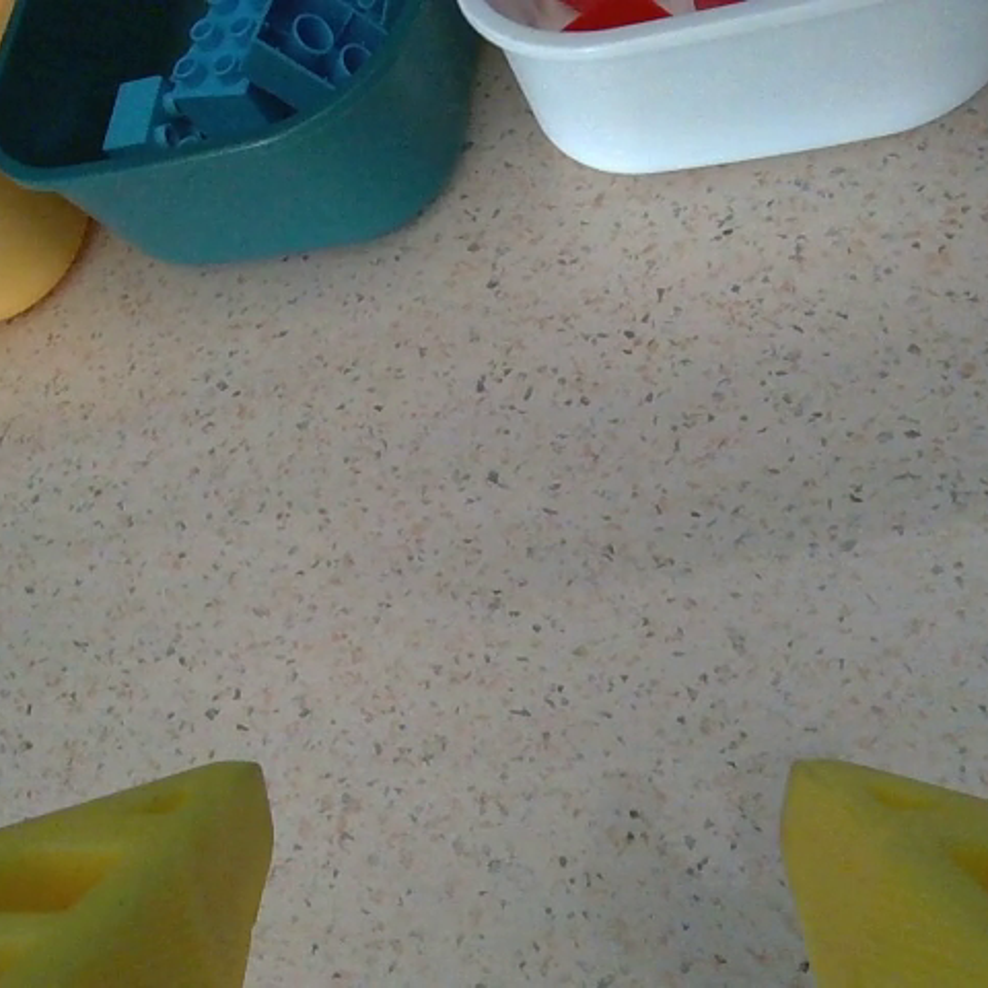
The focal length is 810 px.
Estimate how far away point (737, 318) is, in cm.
23.2
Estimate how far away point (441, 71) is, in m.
0.24
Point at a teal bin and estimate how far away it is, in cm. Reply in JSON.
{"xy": [340, 173], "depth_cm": 24.2}
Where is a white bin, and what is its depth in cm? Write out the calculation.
Pixel: (748, 81)
Opposite edges: (521, 86), (980, 86)
Span in the image = 980 - 521 = 459 px
Physical span ≈ 12.6 cm
Distance = focal length * physical span / span in the image = 810 * 12.6 / 459 = 22.2 cm
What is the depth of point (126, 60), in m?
0.32
